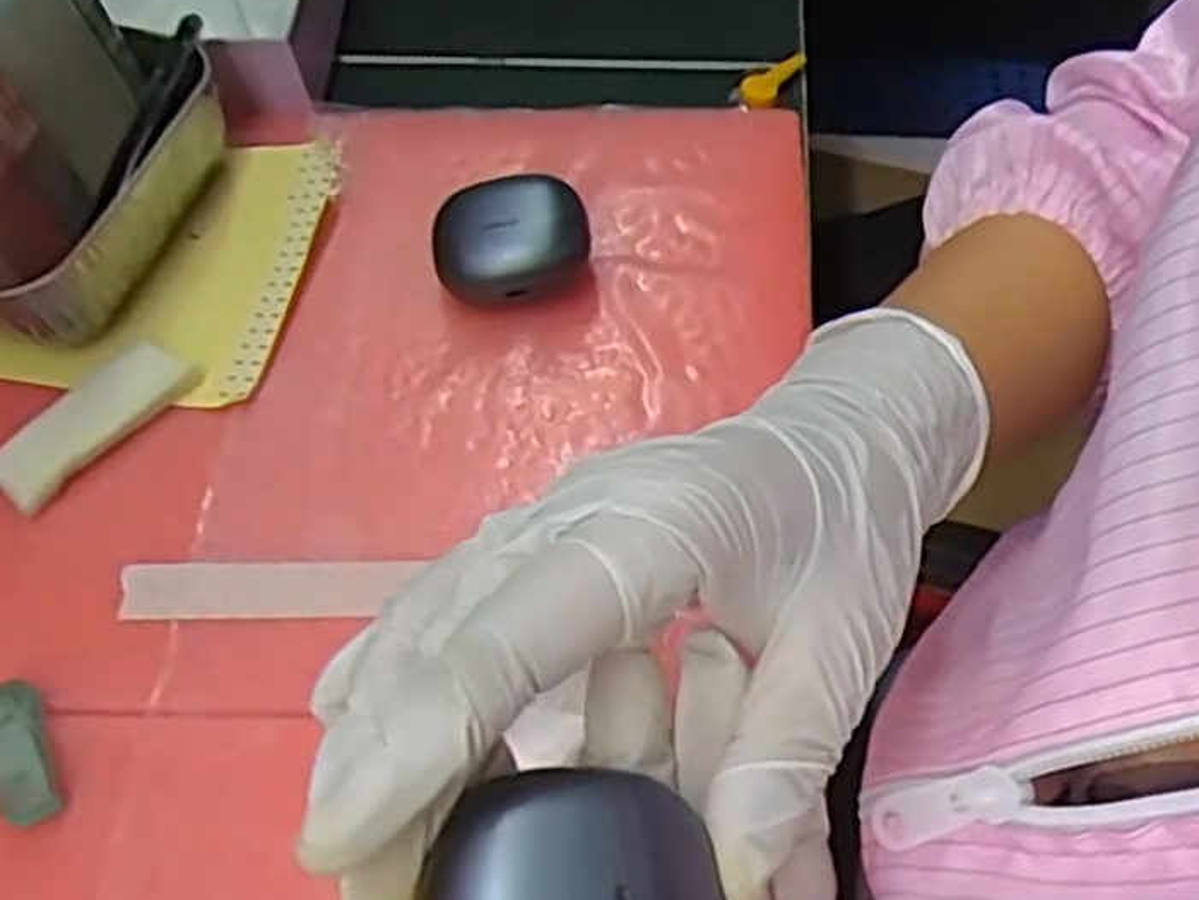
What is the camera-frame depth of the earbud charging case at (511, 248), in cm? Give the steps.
Edges: (431, 240), (591, 240)
Physical span parallel to the image plane ≈ 6.0 cm
Apparent span = 591 - 431 = 160 px
Focal length ≈ 1130 px
Depth = focal length × physical span / apparent span = 1130 × 6.0 / 160 = 42.4 cm
